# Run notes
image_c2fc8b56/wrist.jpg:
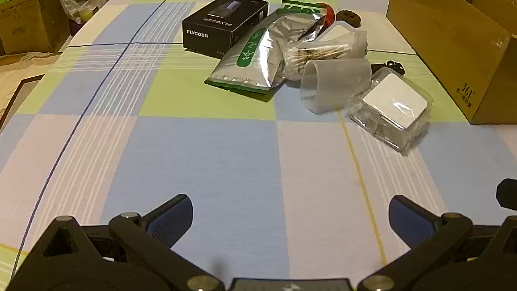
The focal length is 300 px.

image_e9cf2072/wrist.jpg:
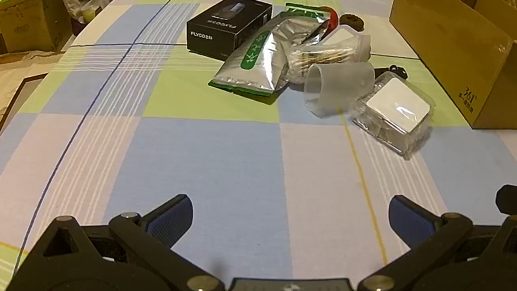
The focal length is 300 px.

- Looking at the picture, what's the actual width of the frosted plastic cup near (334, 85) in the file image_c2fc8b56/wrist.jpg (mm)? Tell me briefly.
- Just about 75 millimetres.
